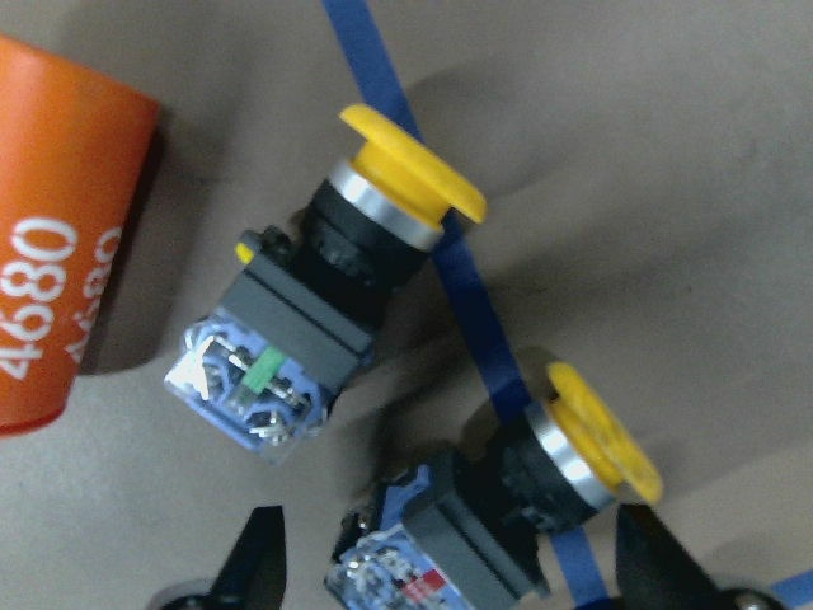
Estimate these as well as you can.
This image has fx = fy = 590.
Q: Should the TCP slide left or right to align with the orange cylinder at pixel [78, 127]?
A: left
